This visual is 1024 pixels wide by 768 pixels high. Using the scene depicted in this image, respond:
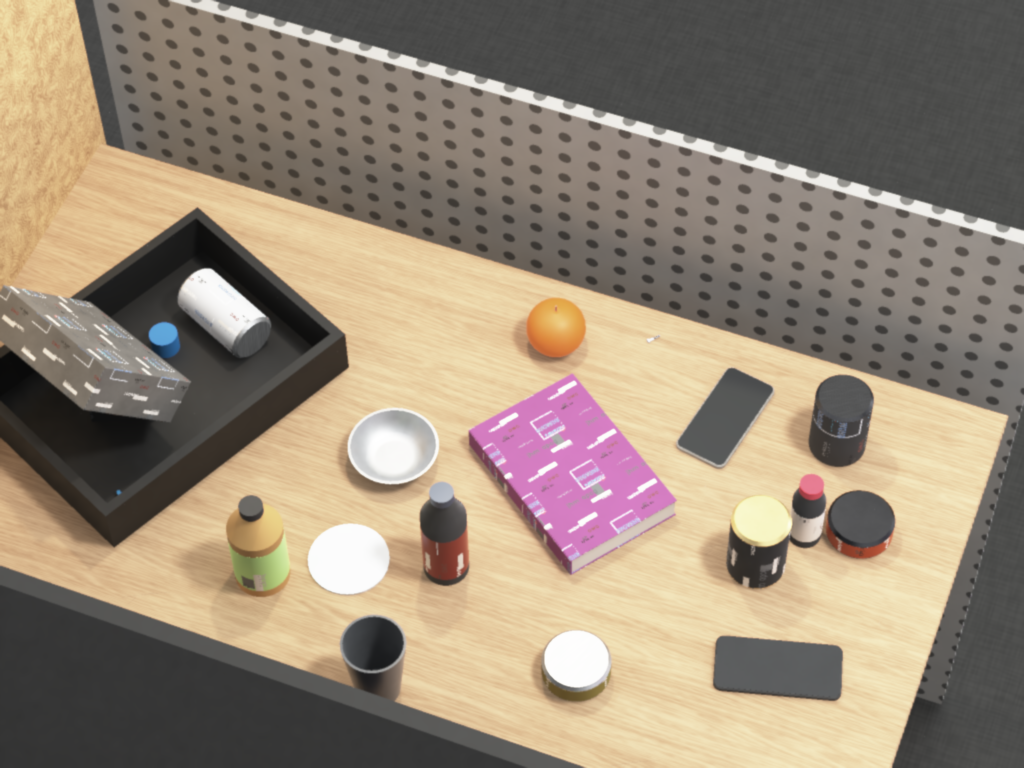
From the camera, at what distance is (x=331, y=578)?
10.327 ft

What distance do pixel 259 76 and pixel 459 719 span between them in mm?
966

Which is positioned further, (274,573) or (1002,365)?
(1002,365)

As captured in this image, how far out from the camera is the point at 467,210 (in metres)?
3.510

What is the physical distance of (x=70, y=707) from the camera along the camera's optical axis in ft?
8.788

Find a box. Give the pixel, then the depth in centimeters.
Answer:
(89, 355), 308.2 centimeters

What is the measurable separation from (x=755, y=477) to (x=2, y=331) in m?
0.976

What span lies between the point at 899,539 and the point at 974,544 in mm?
551

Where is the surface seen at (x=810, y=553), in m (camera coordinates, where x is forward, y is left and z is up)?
(3.165, -0.376, -0.213)

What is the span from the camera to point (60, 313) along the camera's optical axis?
3.188 meters

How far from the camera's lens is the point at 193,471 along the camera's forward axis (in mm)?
3210

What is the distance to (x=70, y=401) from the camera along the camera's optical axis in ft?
10.859

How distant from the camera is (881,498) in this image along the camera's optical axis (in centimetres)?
316.9

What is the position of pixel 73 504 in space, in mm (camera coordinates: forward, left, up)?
(3205, 559, -154)

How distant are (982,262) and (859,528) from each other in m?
0.375

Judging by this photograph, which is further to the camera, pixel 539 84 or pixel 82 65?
pixel 539 84

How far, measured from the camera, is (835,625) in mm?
3105

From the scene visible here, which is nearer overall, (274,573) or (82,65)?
(274,573)

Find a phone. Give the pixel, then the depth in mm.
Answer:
[778,668], 3062 mm
